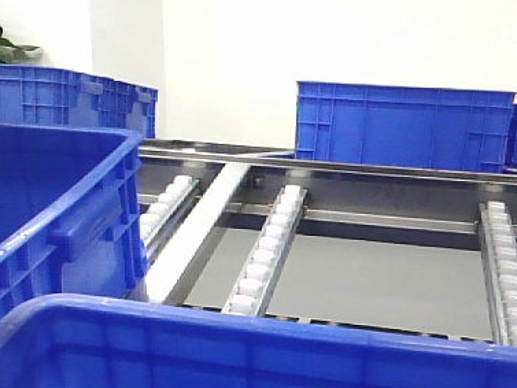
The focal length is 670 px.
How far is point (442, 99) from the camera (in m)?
1.370
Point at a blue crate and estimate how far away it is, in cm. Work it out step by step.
Location: (409, 126)
Endpoints: (298, 121), (507, 132)
Size in the image = sqrt((507 - 298)^2 + (132 - 121)^2) = 209 px
Actual size: about 42.4 cm
Distance = focal length * actual size / size in the image = 670 * 42.4 / 209 = 135.9 cm
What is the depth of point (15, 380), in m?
0.401
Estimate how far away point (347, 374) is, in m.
0.398
